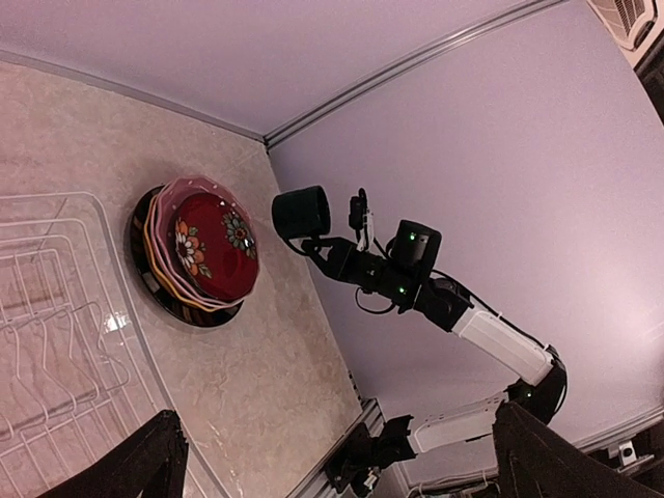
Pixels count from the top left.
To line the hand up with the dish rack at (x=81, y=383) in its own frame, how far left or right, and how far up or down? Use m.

Left 0.266 m, down 0.173 m.

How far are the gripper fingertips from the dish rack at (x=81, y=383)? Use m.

0.351 m.

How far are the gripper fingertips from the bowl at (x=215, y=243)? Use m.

0.450 m.

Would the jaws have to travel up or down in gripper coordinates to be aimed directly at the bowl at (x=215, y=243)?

Down.

